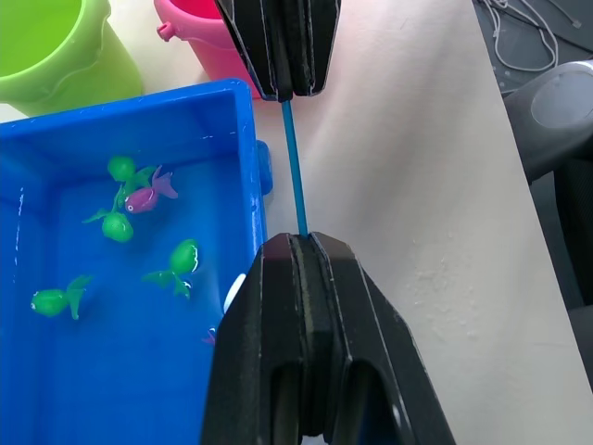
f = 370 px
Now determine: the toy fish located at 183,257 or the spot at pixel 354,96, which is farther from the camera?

The spot at pixel 354,96.

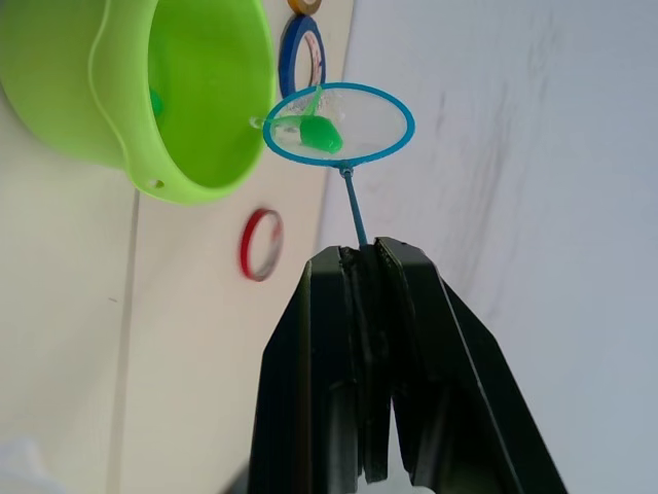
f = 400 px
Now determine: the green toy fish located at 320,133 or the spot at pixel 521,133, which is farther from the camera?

The spot at pixel 521,133.

